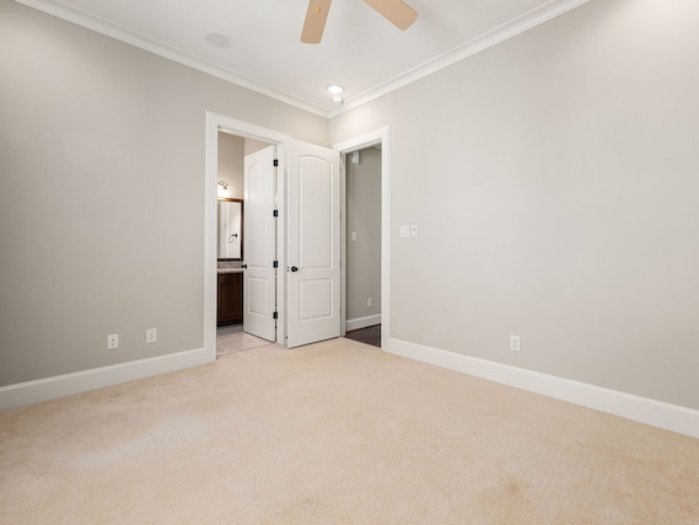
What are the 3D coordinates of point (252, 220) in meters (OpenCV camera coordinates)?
(-1.25, -0.54, 4.41)

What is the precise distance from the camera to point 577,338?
2.34 meters

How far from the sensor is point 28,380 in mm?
2514

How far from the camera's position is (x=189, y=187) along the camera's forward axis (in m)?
3.25

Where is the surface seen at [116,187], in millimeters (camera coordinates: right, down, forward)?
(-1919, -618, 2850)

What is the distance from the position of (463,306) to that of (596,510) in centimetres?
177

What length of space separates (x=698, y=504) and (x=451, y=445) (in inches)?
41.1

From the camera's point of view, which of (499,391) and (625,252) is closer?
(625,252)

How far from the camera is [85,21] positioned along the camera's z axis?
2.70 m

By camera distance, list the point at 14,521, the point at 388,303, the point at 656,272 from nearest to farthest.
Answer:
the point at 14,521 < the point at 656,272 < the point at 388,303

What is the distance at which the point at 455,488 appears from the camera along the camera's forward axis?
1502mm

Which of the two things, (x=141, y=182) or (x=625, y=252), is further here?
(x=141, y=182)

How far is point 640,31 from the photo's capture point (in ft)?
6.79

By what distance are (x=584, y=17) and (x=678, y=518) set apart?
2962 mm

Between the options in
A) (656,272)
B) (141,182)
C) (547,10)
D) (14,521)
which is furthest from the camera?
(141,182)

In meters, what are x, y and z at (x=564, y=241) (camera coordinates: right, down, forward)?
(1.59, -0.15, 2.39)

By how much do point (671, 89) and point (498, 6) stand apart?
4.28 ft

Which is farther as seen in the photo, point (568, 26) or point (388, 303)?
point (388, 303)

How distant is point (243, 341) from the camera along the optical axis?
13.8 ft

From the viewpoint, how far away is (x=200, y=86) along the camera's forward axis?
10.9 feet

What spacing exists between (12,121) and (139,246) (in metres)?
1.14

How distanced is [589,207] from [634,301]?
0.69 m

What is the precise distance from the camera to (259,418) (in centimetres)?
221
